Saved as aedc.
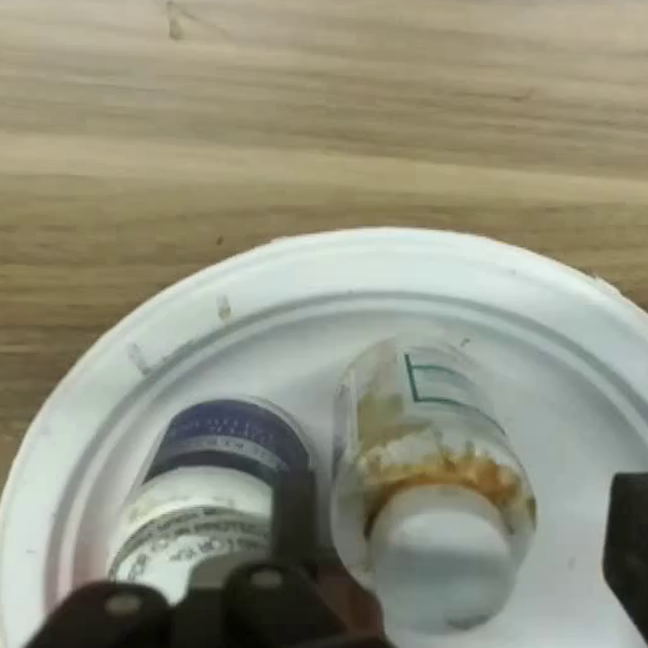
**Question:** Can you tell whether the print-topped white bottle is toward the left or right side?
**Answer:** right

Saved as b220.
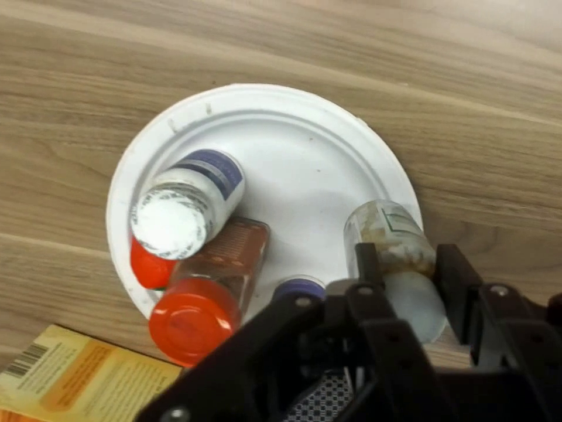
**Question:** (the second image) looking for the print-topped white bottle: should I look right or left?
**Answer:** left

